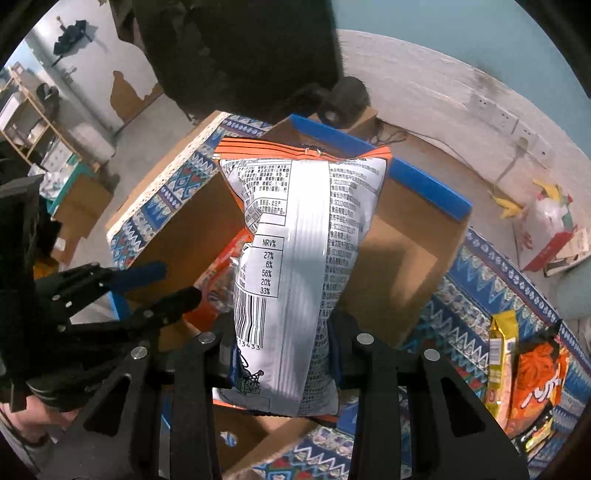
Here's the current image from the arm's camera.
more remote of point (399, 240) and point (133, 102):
Point (133, 102).
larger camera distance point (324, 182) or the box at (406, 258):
The box at (406, 258).
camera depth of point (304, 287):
0.071 m.
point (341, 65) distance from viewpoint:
0.685 m.
